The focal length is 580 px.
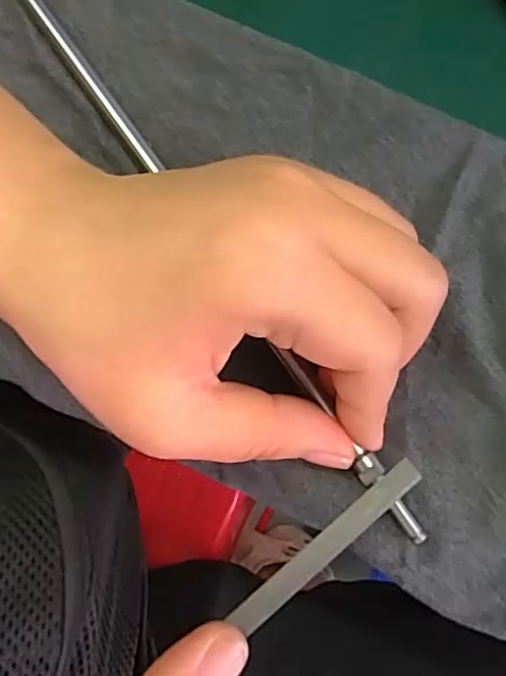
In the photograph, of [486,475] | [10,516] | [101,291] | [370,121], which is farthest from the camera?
[10,516]

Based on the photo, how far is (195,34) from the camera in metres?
0.201

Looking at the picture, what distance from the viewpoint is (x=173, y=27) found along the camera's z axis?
203 millimetres

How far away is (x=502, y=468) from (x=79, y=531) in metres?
0.203

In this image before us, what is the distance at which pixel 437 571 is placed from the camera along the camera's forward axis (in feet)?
0.552

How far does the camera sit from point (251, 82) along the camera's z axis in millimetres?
198

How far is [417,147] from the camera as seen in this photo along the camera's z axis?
18.6 centimetres

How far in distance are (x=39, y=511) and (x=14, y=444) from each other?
0.132 ft

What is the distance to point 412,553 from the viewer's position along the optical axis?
16.9 cm

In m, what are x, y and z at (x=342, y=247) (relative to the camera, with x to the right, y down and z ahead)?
(0.021, -0.022, 0.132)

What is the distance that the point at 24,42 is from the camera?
20.8 centimetres

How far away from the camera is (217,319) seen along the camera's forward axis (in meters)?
0.127

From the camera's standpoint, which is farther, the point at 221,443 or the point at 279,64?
the point at 279,64

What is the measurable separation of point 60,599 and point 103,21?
9.34 inches

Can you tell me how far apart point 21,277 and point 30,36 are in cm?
11.9

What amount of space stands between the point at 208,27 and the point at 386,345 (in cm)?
14.1

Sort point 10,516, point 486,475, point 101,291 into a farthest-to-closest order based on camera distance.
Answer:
1. point 10,516
2. point 486,475
3. point 101,291

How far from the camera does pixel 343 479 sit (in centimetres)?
17.3

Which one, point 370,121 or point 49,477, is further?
point 49,477

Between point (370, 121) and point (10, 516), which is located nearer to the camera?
point (370, 121)

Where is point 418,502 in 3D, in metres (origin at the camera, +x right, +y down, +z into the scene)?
(0.048, 0.045, 0.170)

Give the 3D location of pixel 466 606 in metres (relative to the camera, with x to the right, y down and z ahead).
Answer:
(0.060, 0.072, 0.168)
